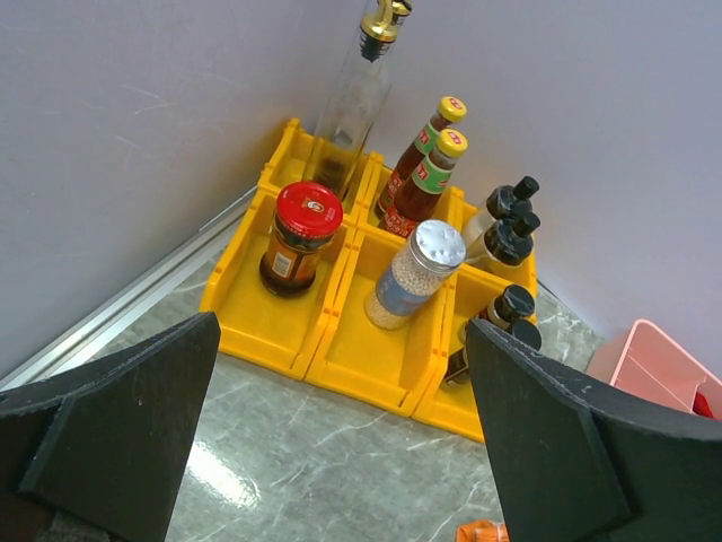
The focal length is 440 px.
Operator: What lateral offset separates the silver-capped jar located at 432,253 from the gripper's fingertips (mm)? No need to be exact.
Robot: Should be 74 mm right.
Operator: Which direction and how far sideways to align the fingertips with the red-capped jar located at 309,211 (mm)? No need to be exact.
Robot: 45 mm left, approximately.
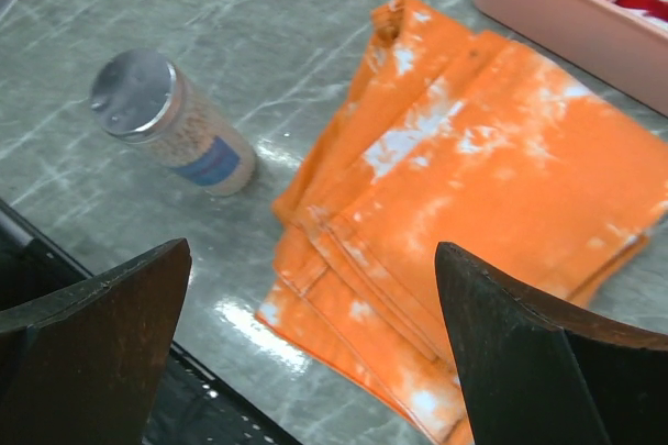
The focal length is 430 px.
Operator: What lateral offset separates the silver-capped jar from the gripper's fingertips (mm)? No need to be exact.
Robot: Should be 99 mm left.
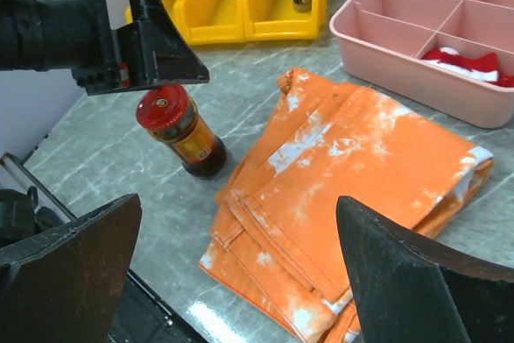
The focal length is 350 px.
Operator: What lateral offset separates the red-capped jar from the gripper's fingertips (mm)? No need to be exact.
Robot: Should be 87 mm left.
